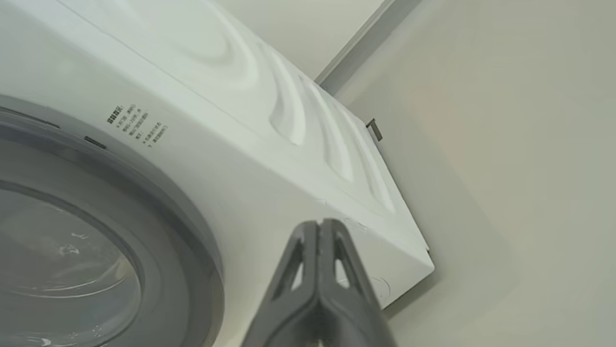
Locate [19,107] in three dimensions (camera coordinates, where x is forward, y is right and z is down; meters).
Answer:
(0.392, -0.255, -0.058)

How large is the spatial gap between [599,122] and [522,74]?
0.607ft

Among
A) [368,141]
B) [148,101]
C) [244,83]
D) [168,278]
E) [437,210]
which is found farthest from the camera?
[368,141]

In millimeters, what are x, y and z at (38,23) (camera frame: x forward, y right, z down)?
(355, -213, -118)

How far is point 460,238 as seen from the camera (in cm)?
64.1

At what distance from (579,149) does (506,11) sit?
1.271 ft

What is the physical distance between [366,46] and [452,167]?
571 millimetres

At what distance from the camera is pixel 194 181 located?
454 millimetres

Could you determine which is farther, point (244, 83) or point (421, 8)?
point (421, 8)

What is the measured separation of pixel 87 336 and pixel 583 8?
0.911m

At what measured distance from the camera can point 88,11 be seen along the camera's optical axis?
41.2 centimetres

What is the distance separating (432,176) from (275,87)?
315 millimetres

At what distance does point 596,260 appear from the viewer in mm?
477

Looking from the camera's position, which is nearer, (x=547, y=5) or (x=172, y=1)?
(x=172, y=1)

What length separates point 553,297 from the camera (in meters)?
0.491

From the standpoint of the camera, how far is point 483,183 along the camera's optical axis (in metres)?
0.665

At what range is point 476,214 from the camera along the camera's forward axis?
641 millimetres

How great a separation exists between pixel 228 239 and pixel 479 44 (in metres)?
0.646

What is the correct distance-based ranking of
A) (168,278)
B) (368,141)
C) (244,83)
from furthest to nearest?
(368,141), (244,83), (168,278)

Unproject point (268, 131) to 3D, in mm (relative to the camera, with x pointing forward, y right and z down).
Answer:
(517, -46, -49)

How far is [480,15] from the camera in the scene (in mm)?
901

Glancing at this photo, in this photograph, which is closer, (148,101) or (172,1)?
(148,101)

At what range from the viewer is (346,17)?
3.555 ft
